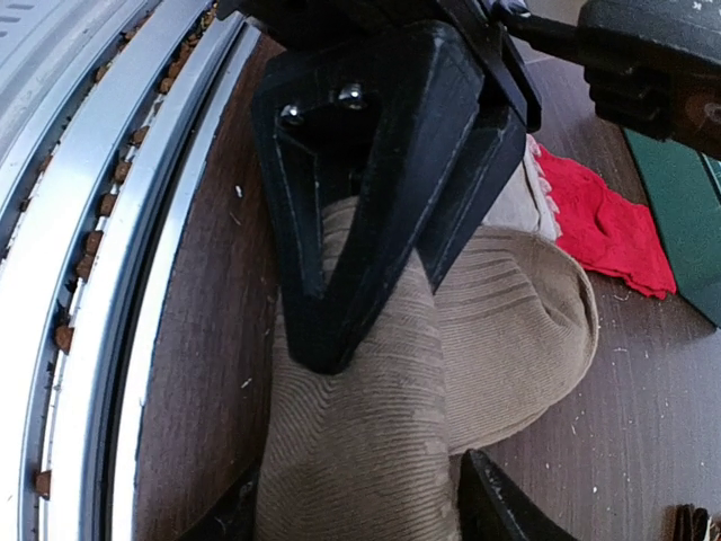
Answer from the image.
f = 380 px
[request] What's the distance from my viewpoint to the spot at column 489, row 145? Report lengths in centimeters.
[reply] Maybe 9.1 centimeters.
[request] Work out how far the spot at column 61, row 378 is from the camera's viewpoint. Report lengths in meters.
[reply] The camera is 0.080 meters from the spot at column 61, row 378.
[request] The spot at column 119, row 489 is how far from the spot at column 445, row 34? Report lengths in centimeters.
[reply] It's about 13.5 centimeters.
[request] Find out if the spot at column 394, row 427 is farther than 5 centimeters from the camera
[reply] yes
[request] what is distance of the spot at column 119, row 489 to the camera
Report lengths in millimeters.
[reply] Roughly 76 millimeters from the viewpoint.
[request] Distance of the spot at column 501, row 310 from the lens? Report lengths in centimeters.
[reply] That's 14.0 centimeters.
